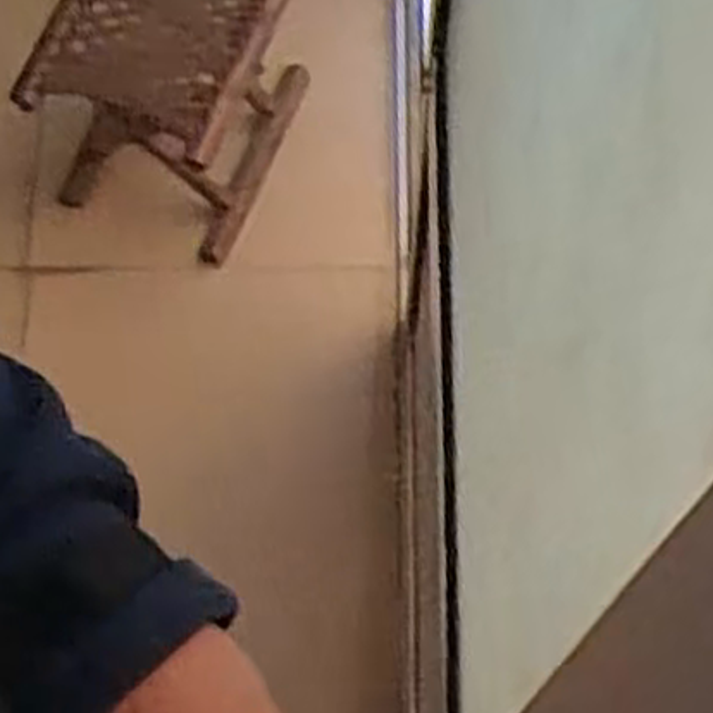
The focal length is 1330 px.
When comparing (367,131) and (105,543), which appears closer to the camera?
(105,543)

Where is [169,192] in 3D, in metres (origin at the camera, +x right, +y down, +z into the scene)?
(-0.227, -0.198, 1.619)

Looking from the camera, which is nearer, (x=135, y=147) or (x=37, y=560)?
(x=37, y=560)

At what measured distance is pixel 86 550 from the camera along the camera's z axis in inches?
16.46

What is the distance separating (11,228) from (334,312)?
1.457 ft

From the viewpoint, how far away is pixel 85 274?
169.8 centimetres

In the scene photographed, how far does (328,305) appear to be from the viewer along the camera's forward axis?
161.8 cm

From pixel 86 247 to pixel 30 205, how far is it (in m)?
0.093

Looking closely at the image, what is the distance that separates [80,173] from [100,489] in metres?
1.258

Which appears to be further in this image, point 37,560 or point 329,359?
point 329,359

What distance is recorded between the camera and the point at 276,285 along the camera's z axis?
1620 mm

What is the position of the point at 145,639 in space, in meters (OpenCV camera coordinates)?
(-0.068, 0.091, 0.422)

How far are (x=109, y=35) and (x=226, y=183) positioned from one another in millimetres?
250

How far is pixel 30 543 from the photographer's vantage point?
40.8cm

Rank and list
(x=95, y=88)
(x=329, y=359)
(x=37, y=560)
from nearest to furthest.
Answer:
(x=37, y=560)
(x=95, y=88)
(x=329, y=359)

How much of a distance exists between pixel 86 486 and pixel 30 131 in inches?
50.59

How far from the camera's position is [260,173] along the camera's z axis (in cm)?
171.6

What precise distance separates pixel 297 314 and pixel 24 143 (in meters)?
0.397

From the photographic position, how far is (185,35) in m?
1.470

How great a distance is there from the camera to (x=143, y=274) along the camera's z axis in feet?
5.524

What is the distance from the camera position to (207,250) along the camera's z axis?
1.668 meters

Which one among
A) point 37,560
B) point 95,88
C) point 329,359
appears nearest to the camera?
point 37,560

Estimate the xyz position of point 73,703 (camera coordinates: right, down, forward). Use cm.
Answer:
(-9.3, 11.4, 42.9)
